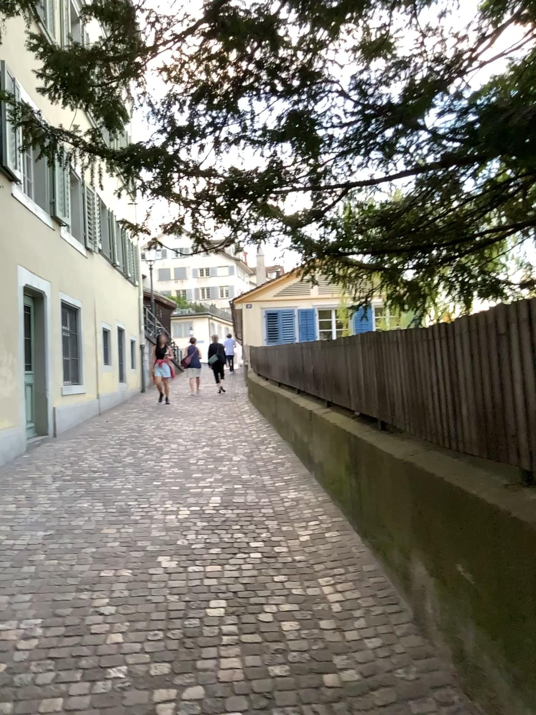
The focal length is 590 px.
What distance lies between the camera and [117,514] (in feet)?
15.5

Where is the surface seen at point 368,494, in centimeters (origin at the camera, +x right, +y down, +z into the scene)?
(64, 91, 372)

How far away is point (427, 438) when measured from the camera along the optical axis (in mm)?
3037

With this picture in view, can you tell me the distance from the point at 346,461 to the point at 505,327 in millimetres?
2360

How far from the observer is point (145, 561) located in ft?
12.4

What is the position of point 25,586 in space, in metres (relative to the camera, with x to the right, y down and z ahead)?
(-1.38, 1.35, 3.40)

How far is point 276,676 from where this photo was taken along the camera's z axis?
2.51 m

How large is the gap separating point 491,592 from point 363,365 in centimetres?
234

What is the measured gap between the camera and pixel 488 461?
92.3 inches

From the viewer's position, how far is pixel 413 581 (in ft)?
9.45

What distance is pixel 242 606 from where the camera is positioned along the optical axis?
10.4 ft

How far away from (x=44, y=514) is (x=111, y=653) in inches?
89.0

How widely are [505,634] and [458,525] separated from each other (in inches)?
18.2

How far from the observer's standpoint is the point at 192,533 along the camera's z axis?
4289 mm

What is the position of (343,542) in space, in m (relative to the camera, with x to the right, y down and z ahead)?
(0.51, 1.29, 4.00)

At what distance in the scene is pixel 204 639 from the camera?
111 inches

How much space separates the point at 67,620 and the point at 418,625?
173cm
